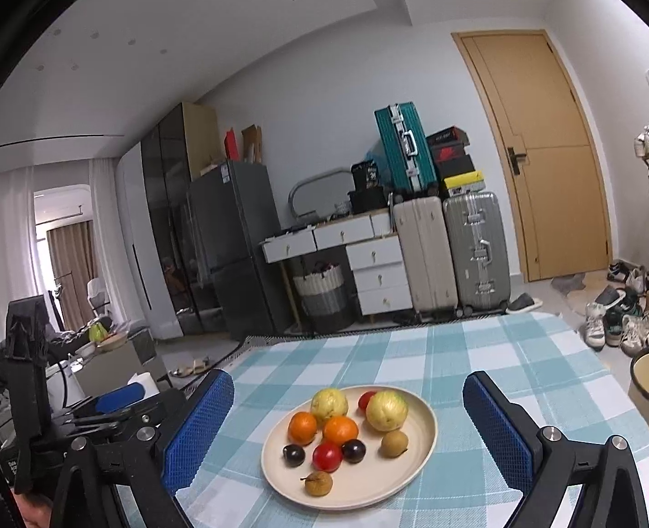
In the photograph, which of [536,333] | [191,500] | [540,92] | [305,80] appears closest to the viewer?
[191,500]

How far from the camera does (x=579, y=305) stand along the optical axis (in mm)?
1180

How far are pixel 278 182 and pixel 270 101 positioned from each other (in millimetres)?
891

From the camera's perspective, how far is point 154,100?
2.160 meters

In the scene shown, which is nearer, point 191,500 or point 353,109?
point 191,500

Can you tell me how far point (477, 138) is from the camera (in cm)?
188.0

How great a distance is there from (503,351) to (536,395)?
0.130 metres

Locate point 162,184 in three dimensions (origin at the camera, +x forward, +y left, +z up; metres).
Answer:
(2.587, 1.756, 0.901)

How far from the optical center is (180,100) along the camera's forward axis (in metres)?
2.407

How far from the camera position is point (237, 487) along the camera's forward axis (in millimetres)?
232

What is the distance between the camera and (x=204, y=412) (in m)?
0.078

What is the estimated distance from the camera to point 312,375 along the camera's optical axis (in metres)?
0.479

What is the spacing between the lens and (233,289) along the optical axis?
2361 mm

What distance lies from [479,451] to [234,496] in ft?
0.880

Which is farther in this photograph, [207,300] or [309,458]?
[207,300]

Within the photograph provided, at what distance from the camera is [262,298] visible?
2236mm

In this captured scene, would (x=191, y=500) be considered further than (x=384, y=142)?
No

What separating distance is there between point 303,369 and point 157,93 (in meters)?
3.042

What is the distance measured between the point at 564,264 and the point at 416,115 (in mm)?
1713

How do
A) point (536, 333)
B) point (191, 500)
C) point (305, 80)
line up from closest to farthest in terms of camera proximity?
point (191, 500) → point (536, 333) → point (305, 80)

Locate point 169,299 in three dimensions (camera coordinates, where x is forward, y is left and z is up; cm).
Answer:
(293.8, 184.1, -36.9)

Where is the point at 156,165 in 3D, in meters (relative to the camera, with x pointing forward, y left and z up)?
(2.569, 1.859, 1.132)

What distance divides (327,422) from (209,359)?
7.364 feet
